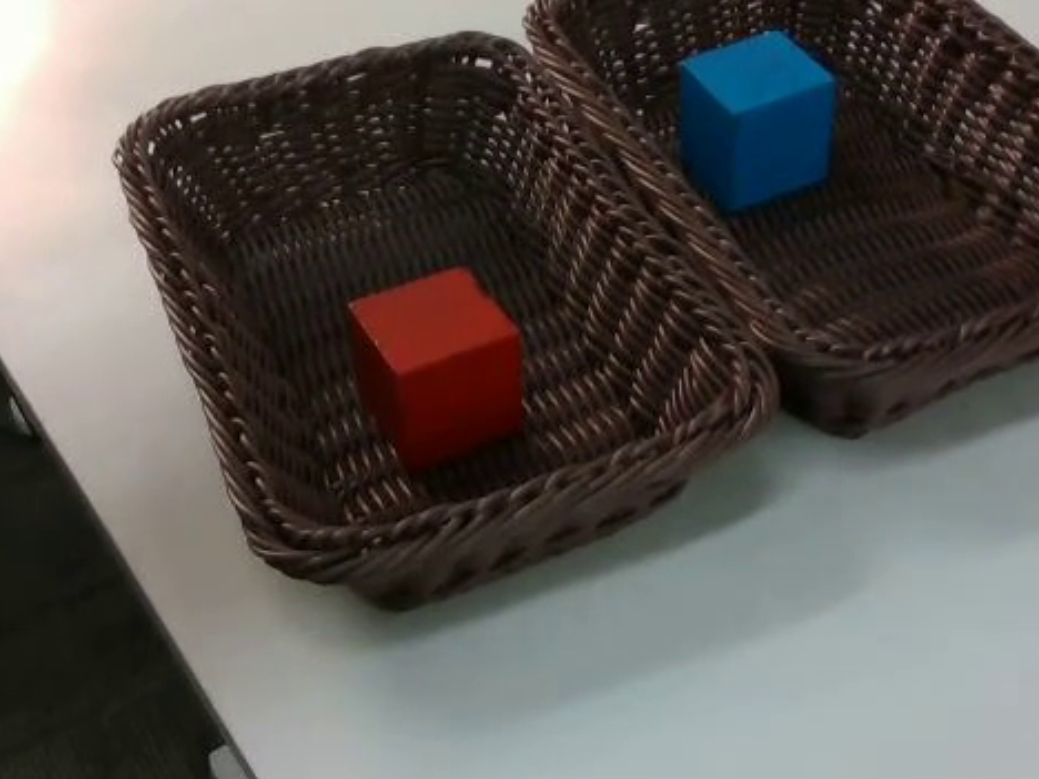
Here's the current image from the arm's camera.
> How wide is the blue cube at (755,98), for grasping purposes in cm?
6.9 centimetres
> So how far is the red cube at (434,342) from the basket at (991,220) in cm?
27.2 centimetres
> How far off is the red cube at (434,342) from whoever took this picture in cm?
49.5 centimetres
